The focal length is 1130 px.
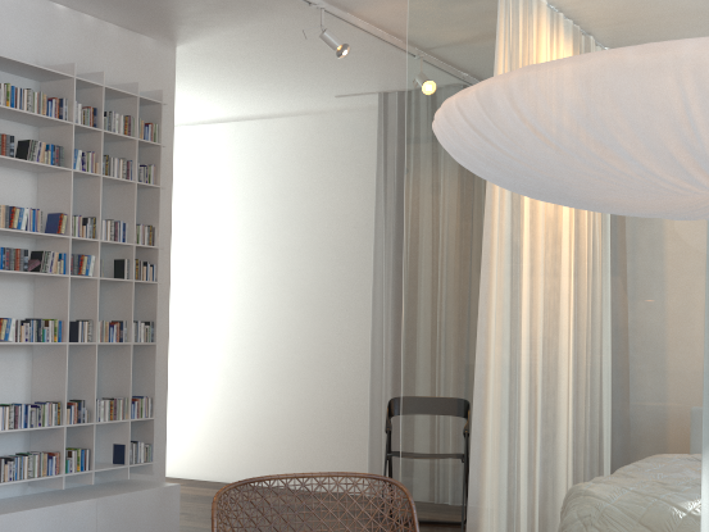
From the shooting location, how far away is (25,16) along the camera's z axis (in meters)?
5.60

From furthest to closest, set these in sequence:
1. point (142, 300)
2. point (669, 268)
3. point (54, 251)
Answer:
point (142, 300)
point (54, 251)
point (669, 268)

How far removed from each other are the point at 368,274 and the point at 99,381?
8.51ft

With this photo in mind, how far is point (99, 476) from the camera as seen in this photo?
5.95 meters

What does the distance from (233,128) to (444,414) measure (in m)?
5.03

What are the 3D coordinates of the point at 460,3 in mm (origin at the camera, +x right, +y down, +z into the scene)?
(392, -967, 4192)

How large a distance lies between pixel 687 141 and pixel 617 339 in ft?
6.16

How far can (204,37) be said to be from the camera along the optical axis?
6402 mm

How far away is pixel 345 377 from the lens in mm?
8116

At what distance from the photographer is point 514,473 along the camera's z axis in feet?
13.0

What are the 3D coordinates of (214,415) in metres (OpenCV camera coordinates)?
(-1.07, 1.15, 8.66)

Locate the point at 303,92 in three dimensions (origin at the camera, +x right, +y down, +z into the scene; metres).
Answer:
(-0.35, -1.19, 7.81)

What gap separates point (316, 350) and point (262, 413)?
2.18 ft

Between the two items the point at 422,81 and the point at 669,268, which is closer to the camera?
the point at 669,268

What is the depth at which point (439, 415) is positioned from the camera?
163 inches

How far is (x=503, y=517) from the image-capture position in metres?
3.99

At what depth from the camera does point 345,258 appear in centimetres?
817

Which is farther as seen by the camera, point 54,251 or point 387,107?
point 387,107

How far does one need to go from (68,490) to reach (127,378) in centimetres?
63

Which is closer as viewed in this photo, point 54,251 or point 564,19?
point 564,19

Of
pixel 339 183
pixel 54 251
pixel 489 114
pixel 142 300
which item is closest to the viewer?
pixel 489 114

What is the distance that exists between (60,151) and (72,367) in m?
1.09

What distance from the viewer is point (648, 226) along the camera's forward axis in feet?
12.5
